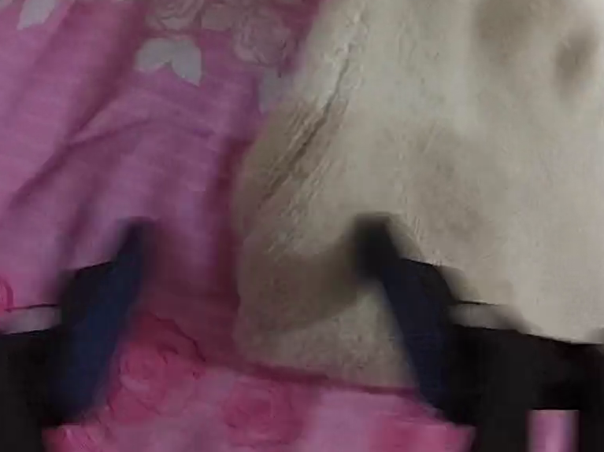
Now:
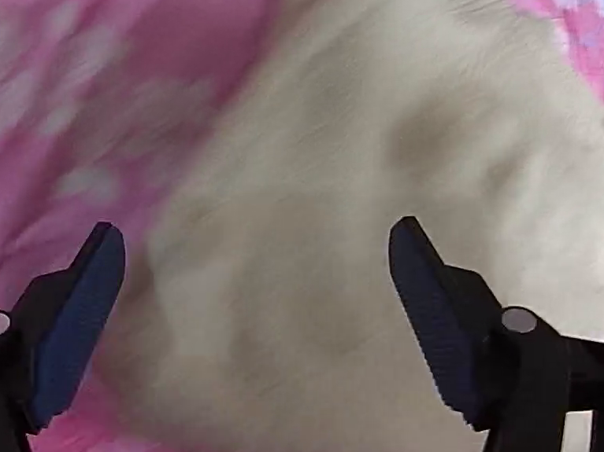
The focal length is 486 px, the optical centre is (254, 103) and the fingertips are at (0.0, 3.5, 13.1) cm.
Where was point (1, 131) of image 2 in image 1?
[62, 0]
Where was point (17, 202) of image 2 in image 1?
[86, 82]
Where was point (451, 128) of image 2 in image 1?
[527, 11]
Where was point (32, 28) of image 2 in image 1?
out of view
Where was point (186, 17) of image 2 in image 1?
out of view
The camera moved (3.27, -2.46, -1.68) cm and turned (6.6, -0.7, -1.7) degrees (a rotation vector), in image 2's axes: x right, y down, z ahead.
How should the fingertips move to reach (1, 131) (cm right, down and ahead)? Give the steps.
Match in image 1: (62, 0)
Lens distortion: too large to triangulate
Estimated depth ≈ 14.3 cm
Right of the camera ≈ -8.3 cm
Down from the camera ≈ 0.9 cm
From the fingertips = (right, down, depth) - fingertips = (-8.3, 0.9, 14.3) - (0.0, 3.5, 13.1) = (-8.3, -2.6, 1.2) cm
Between the fingers? no
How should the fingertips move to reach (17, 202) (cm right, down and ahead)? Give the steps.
Match in image 1: (86, 82)
Lens distortion: too large to triangulate
Estimated depth ≈ 13.9 cm
Right of the camera ≈ -7.5 cm
Down from the camera ≈ 3.2 cm
From the fingertips = (right, down, depth) - fingertips = (-7.5, 3.2, 13.9) - (0.0, 3.5, 13.1) = (-7.5, -0.3, 0.8) cm
Between the fingers? no
